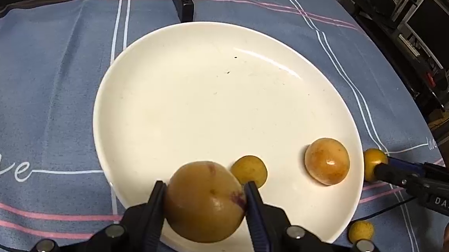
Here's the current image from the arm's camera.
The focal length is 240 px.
The tan fruit at (205, 198) stays where it is. Does the white plate at (192, 91) need to move up or down in the image to get there?
(A) down (B) up

(A) down

Is a finger opening of 0.09 meters too small for the tan fruit at (205, 198)?
(A) Yes (B) No

(B) No

Suppose the tan fruit at (205, 198) doesn't move. Would the white plate at (192, 91) have to travel farther from the camera or closer to the camera to reach it?
(A) closer (B) farther

(A) closer

